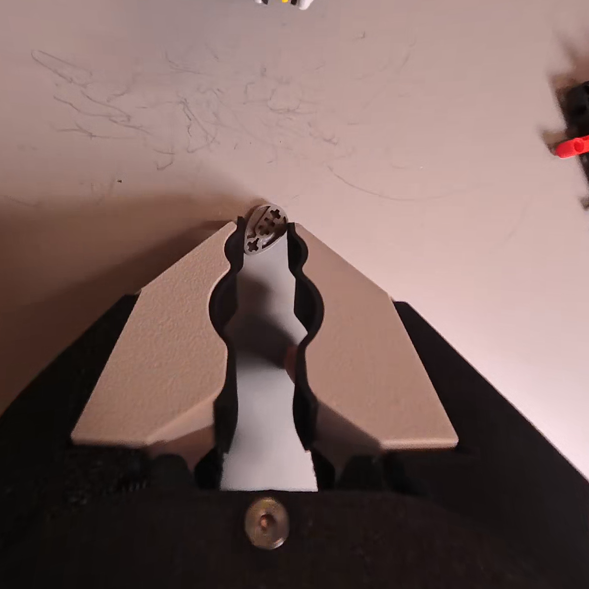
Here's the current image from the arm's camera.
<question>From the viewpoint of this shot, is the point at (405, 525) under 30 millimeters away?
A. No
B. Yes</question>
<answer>A. No</answer>
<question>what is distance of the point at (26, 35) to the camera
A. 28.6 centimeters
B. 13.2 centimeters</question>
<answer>B. 13.2 centimeters</answer>
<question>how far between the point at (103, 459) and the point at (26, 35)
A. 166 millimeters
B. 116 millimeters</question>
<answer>A. 166 millimeters</answer>
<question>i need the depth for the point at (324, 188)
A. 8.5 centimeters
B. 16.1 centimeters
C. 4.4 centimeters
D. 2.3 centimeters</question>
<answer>B. 16.1 centimeters</answer>
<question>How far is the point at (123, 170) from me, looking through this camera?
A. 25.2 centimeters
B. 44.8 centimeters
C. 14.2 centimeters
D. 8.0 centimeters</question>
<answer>C. 14.2 centimeters</answer>
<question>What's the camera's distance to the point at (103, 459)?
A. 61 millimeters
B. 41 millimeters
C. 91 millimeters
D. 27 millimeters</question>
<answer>A. 61 millimeters</answer>
